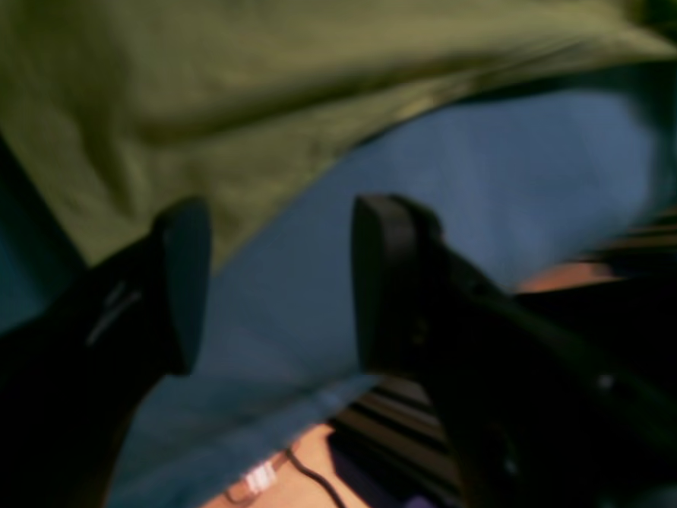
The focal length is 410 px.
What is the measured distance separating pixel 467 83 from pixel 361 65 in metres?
0.08

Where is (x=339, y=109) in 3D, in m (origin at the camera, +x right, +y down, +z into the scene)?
(0.000, -0.070, 0.203)

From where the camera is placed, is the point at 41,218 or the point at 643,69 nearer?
the point at 41,218

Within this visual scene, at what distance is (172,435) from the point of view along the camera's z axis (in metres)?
0.15

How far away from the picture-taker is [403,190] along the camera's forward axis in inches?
8.68

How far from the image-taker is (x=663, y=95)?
38.1 cm

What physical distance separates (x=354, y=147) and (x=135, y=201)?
106 mm

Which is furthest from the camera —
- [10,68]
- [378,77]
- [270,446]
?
[378,77]

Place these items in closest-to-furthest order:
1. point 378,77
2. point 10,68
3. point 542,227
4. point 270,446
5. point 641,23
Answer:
point 10,68 → point 270,446 → point 378,77 → point 542,227 → point 641,23

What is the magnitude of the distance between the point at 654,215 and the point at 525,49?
7.30 inches

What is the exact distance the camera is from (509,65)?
27.5 cm

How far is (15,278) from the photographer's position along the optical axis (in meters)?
0.13

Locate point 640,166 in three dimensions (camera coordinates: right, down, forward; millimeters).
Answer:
(237, -69, 353)

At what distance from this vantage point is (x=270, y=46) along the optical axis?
0.19 metres

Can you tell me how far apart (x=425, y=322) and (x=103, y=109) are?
0.14 m

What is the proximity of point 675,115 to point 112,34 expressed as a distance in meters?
0.45

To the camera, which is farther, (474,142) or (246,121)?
(474,142)

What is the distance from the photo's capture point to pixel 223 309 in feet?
0.54

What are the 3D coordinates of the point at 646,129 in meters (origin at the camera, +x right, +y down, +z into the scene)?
(0.249, -0.101, 0.363)

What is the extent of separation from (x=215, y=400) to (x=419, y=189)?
14.6cm

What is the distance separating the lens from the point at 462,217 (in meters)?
0.24

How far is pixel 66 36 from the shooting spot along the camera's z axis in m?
0.14
